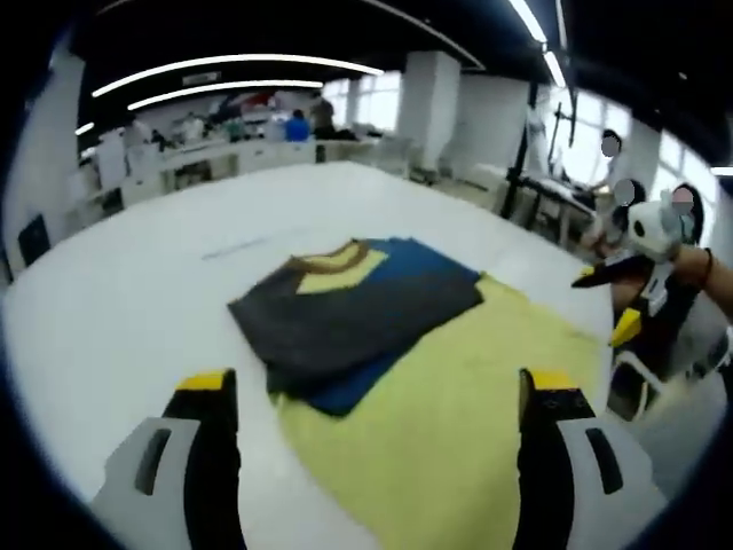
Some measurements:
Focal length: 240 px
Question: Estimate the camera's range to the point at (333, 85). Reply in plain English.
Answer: Measured from the camera, the point at (333, 85) is 506 centimeters away.

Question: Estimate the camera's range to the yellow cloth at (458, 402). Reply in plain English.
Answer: Measured from the camera, the yellow cloth at (458, 402) is 19 centimeters away.

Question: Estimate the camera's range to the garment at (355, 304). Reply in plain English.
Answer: Measured from the camera, the garment at (355, 304) is 29 centimeters away.

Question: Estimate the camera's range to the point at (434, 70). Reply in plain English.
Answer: Measured from the camera, the point at (434, 70) is 317 centimeters away.

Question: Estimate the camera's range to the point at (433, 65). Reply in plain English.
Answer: Measured from the camera, the point at (433, 65) is 313 centimeters away.

